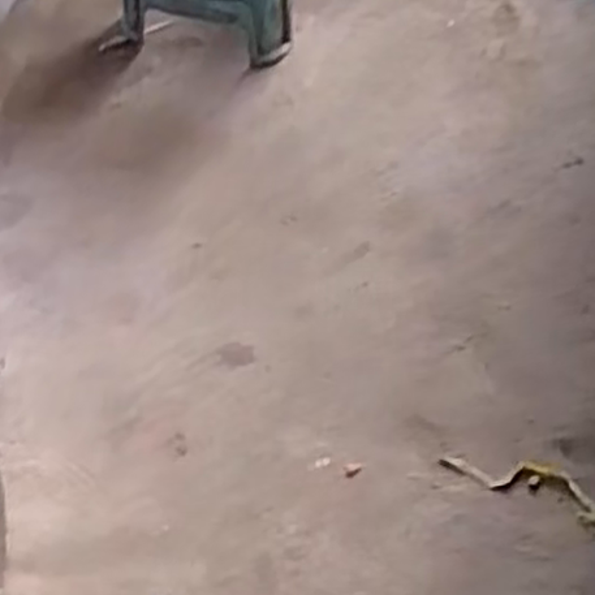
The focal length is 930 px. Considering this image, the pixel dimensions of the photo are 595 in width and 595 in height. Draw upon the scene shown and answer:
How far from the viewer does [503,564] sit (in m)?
1.416

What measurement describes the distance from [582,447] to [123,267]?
2.885 feet

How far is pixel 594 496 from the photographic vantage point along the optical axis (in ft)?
4.836

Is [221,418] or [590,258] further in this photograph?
[590,258]

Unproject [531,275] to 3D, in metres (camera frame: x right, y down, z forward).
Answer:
(0.433, -0.040, 1.730)

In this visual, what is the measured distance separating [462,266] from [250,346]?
1.418 ft

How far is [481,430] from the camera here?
1.576 meters

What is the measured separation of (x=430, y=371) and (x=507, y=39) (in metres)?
0.921

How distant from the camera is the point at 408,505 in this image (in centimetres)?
147.4

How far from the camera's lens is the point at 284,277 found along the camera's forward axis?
173.0 cm

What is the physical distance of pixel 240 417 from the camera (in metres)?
1.567

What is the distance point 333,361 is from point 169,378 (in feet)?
0.941

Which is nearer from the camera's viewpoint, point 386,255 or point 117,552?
point 117,552

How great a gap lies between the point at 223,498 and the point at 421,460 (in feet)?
1.076

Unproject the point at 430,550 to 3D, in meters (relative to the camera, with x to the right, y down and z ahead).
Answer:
(0.205, 0.390, 1.429)

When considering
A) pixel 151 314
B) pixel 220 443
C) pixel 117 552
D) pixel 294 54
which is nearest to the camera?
pixel 117 552

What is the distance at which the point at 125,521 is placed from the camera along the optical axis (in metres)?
1.369

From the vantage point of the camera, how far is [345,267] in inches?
69.06

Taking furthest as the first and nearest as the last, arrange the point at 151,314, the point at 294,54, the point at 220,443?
1. the point at 294,54
2. the point at 151,314
3. the point at 220,443

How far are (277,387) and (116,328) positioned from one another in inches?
12.69

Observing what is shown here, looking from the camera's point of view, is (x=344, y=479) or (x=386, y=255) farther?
(x=386, y=255)

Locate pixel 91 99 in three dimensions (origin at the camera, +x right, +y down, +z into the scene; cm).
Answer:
(-44.5, -42.7, 202.5)

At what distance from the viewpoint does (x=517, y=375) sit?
5.365ft
